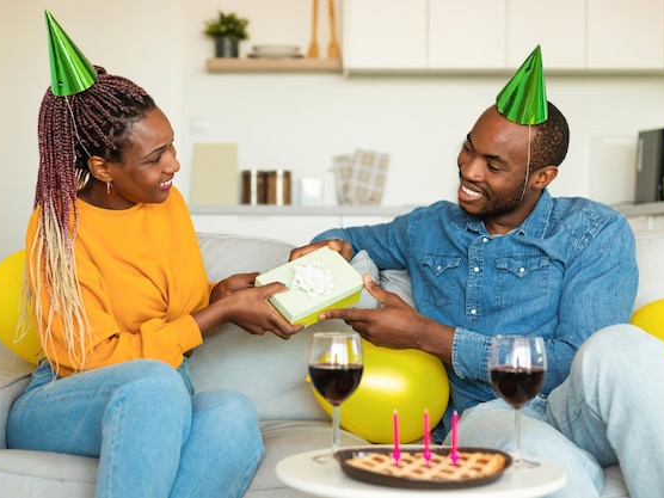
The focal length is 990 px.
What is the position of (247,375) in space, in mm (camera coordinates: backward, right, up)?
(-2489, -211, -317)

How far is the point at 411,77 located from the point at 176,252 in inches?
133

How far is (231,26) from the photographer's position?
5340mm

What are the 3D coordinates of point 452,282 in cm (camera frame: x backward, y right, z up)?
(-242, 29, -8)

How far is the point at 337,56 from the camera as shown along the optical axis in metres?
5.41

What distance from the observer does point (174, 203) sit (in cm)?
241

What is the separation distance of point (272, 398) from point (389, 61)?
9.94 ft

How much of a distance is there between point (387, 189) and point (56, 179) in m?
3.45

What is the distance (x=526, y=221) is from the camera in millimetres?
2400

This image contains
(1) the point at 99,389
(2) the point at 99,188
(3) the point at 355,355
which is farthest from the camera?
(2) the point at 99,188

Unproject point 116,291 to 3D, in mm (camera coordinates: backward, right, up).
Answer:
(-2188, -475, -95)

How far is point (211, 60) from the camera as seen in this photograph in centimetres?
537

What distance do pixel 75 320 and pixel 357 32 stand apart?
3.40 metres

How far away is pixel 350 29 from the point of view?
515 centimetres

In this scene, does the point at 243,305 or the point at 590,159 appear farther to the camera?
the point at 590,159

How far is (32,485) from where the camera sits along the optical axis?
1.97 metres

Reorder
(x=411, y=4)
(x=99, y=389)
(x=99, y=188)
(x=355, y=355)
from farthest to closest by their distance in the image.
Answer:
(x=411, y=4) > (x=99, y=188) > (x=99, y=389) > (x=355, y=355)

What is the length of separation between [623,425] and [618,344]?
15 centimetres

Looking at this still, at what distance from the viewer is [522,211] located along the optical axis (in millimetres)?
2439

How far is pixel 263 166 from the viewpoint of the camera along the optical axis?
5517 mm

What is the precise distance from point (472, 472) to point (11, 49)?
4.47 m

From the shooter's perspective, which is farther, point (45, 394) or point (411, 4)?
point (411, 4)
